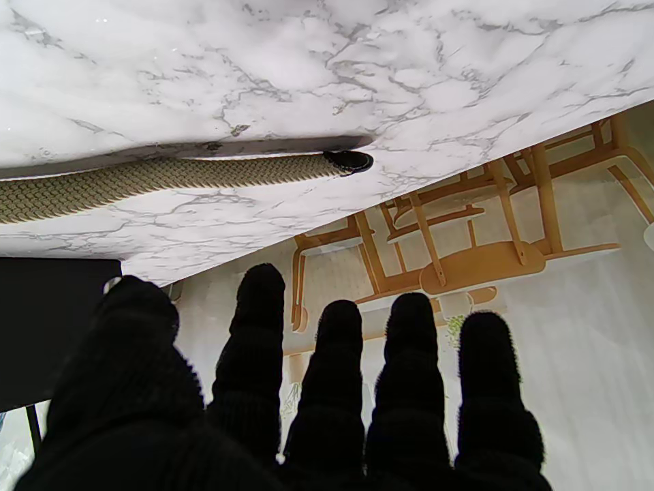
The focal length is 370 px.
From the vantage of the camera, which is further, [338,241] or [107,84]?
[338,241]

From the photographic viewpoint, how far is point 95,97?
0.17m

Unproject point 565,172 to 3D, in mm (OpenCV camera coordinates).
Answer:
(349, -105, 554)

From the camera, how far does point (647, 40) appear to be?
0.24 m

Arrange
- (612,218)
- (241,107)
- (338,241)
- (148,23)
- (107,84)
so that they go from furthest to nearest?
(338,241) > (612,218) > (241,107) > (107,84) > (148,23)

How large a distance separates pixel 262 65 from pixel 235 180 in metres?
0.10

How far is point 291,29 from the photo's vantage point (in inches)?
6.42

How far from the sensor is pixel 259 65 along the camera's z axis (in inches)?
7.09

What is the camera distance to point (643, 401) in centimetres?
46.8

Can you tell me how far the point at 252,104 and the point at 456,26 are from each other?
0.364 feet

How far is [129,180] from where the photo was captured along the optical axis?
0.24 meters

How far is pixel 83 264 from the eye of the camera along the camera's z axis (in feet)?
1.39

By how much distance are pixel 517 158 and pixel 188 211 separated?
48.4 centimetres

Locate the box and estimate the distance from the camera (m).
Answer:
(5, 334), 0.344 m

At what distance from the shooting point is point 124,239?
390 mm

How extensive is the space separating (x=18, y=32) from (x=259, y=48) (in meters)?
0.09

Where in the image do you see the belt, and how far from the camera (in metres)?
[97,187], 0.230 metres

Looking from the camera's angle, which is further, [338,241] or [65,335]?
[338,241]

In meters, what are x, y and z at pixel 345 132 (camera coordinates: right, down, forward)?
(0.013, -0.080, 0.270)
